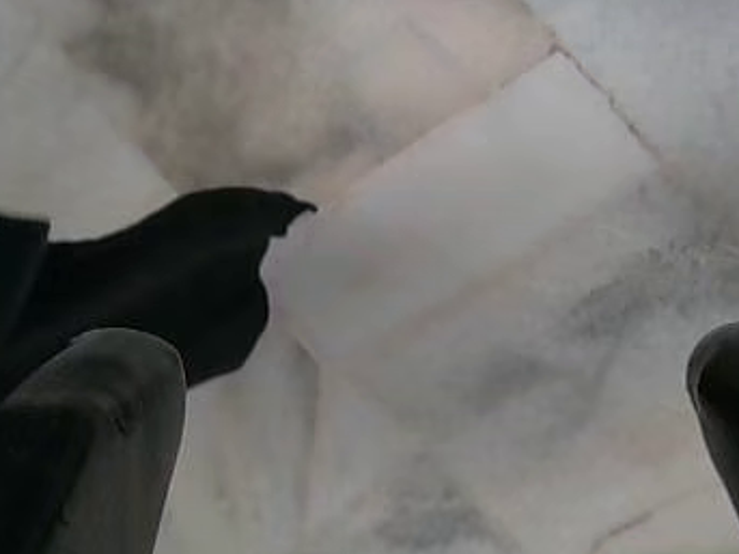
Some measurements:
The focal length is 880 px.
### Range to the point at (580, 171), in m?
roughly 0.620 m

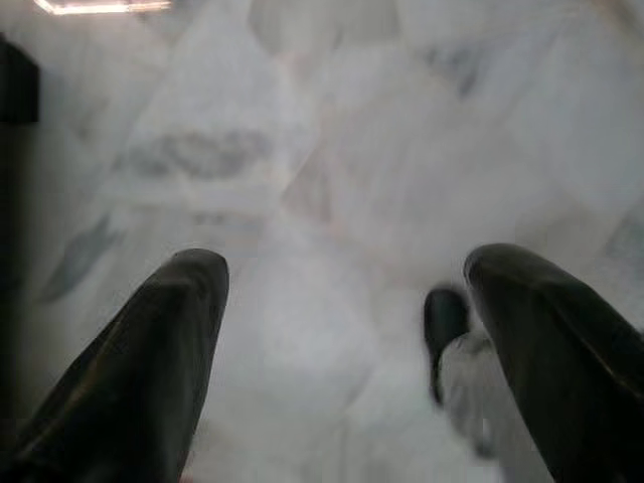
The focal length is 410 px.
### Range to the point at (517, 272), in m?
roughly 0.084 m

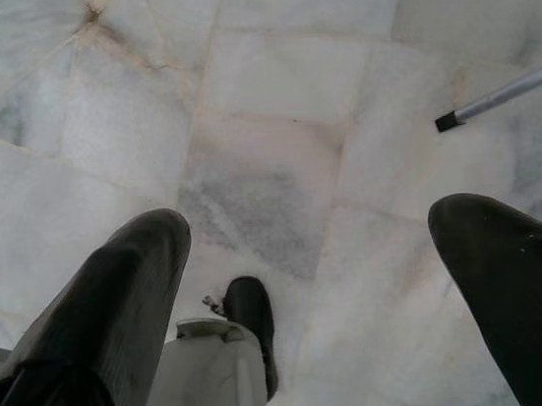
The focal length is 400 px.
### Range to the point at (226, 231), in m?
roughly 0.648 m

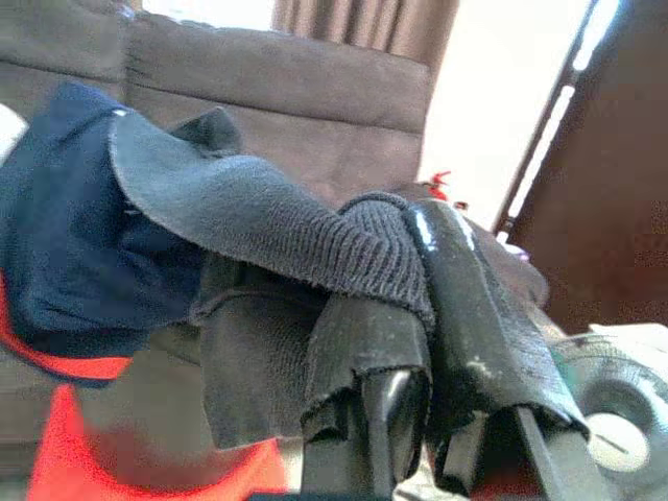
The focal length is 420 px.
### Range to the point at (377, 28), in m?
roughly 1.360 m

